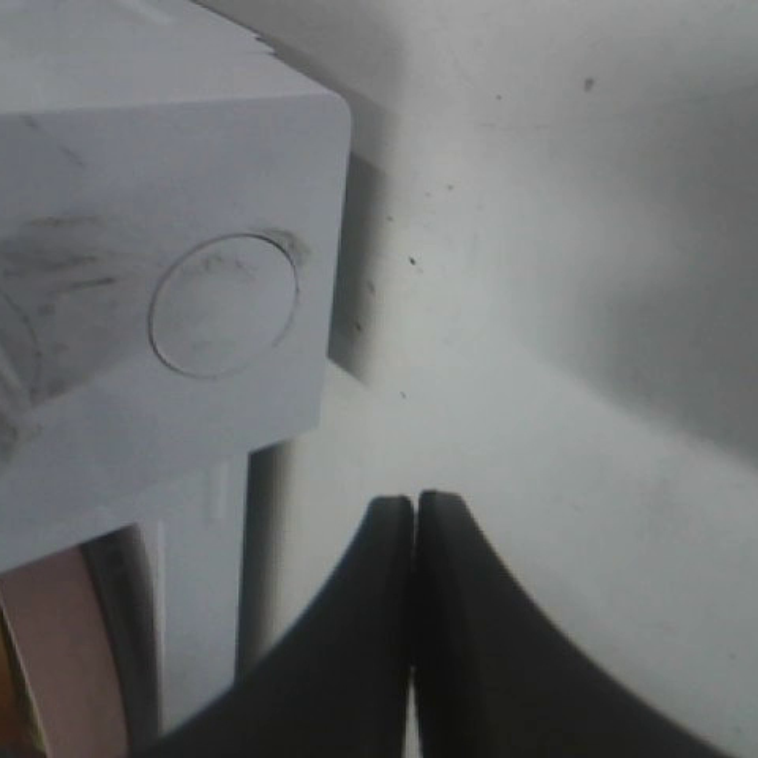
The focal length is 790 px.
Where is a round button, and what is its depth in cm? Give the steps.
Pixel: (223, 307)
Edges: (156, 353), (288, 258)
Size in pixels = √((288 - 156)² + (353 - 258)²) = 163 px
Physical size ≈ 3.5 cm
Distance from the camera = focal length × physical size / size in pixels = 790 × 3.5 / 163 = 17.0 cm
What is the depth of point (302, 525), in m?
0.272
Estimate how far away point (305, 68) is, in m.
0.209
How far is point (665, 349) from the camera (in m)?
0.143
